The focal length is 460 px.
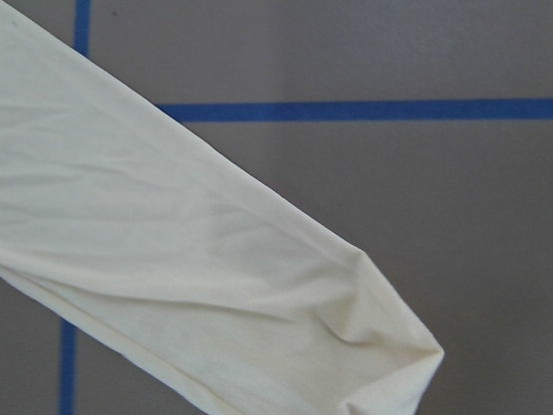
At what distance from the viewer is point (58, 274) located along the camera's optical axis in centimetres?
26.9

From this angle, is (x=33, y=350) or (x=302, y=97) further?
(x=33, y=350)

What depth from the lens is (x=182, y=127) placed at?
0.25m

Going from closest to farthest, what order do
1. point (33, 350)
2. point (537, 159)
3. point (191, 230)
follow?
point (537, 159) < point (191, 230) < point (33, 350)

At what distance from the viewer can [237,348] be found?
23.7 centimetres

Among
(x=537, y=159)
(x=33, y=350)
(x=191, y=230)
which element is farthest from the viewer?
(x=33, y=350)

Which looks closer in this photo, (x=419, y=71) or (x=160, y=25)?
(x=419, y=71)

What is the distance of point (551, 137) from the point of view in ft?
0.70

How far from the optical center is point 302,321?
229mm

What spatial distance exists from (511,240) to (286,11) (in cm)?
16.3

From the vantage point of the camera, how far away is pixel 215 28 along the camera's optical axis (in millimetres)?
254

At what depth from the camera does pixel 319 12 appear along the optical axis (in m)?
0.24

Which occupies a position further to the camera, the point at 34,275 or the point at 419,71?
the point at 34,275

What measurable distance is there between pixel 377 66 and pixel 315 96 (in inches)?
1.35

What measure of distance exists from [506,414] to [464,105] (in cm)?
15.0

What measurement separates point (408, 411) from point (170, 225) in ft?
0.49

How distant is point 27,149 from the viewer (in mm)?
278

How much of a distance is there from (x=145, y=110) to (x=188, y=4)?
63 millimetres

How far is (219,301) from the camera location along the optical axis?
23.9 cm

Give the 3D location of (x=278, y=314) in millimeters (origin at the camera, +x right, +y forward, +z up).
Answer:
(1, 232, -54)

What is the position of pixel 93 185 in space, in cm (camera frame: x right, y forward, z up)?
(-10.4, 26.5, 1.2)

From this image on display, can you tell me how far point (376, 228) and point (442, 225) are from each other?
0.106 feet

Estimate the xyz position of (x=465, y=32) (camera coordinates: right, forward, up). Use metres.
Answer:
(0.093, 0.224, 0.086)
